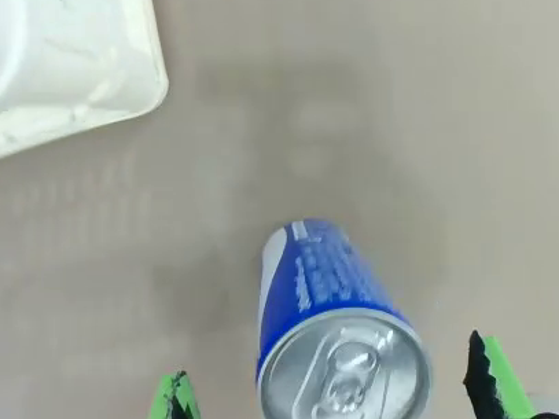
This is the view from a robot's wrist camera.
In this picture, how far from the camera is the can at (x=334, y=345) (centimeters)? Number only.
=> 13.5
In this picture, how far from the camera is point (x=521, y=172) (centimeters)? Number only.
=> 26.1
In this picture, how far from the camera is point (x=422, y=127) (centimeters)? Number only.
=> 25.5
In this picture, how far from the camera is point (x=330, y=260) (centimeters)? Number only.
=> 18.0
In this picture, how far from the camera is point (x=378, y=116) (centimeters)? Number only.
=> 25.4
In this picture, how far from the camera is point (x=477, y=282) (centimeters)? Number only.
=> 27.0
